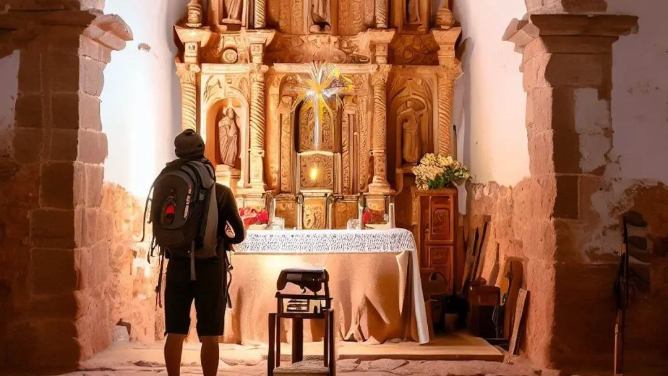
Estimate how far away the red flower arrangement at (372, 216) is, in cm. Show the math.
Edges: (362, 215), (384, 215)
Physical span ≈ 22.4 cm
Span in the image = 384 − 362 = 22 px
Focal length ≈ 690 px
Distance from the camera = focal length × physical span / span in the image = 690 × 22.4 / 22 = 702.5 cm
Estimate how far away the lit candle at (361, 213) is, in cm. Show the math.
Edges: (361, 193), (361, 229)
Physical span ≈ 36.5 cm
Span in the image = 229 − 193 = 36 px
Distance from the camera = focal length × physical span / span in the image = 690 × 36.5 / 36 = 699.6 cm
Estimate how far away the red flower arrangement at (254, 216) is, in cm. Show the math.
Edges: (239, 214), (268, 214)
Physical span ≈ 29.1 cm
Span in the image = 268 − 239 = 29 px
Distance from the camera = focal length × physical span / span in the image = 690 × 29.1 / 29 = 692.4 cm
